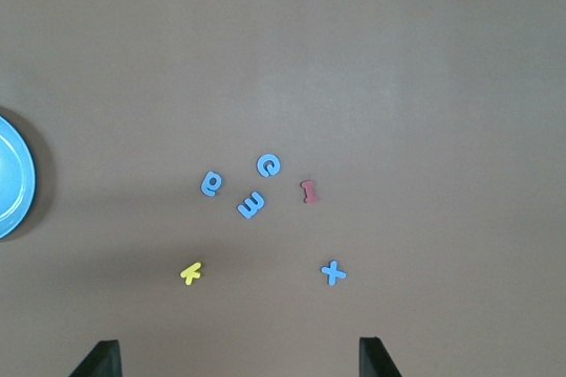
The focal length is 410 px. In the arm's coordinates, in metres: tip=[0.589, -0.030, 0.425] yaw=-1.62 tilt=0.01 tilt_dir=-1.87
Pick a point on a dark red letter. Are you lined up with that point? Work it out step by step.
Dark red letter: pixel (309, 193)
Going straight down, the gripper lands at: (253, 204)
Error right in the image ≈ 0.080 m
Error up in the image ≈ 0.014 m
Image right, in the arm's axes = (cos(yaw), sin(yaw)) = (cos(-1.62), sin(-1.62)) = (-0.049, -0.999)
Image up, in the arm's axes = (-sin(yaw), cos(yaw)) = (0.999, -0.049)
Move = error right * image right + error up * image up = 0.080 * (-0.049, -0.999) + 0.014 * (0.999, -0.049) = (0.010, -0.081) m
Goal = tip + move = (0.589, -0.030) + (0.010, -0.081) = (0.599, -0.111) m
Distance to move = sqrt(0.010^2 + (-0.081)^2) = 0.082 m
Lined up (within 0.02 m)? 0.082 >= 0.02, so no
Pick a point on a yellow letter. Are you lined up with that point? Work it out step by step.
Yellow letter: pixel (190, 274)
Going straight down, the gripper lands at: (253, 204)
Error right in the image ≈ -0.094 m
Error up in the image ≈ -0.101 m
Image right, in the arm's axes = (cos(yaw), sin(yaw)) = (cos(-1.62), sin(-1.62)) = (-0.049, -0.999)
Image up, in the arm's axes = (-sin(yaw), cos(yaw)) = (0.999, -0.049)
Move = error right * image right + error up * image up = -0.094 * (-0.049, -0.999) + (-0.101) * (0.999, -0.049) = (-0.096, 0.099) m
Goal = tip + move = (0.589, -0.030) + (-0.096, 0.099) = (0.493, 0.069) m
Distance to move = sqrt((-0.096)^2 + 0.099^2) = 0.138 m
Lined up (within 0.02 m)? 0.138 >= 0.02, so no
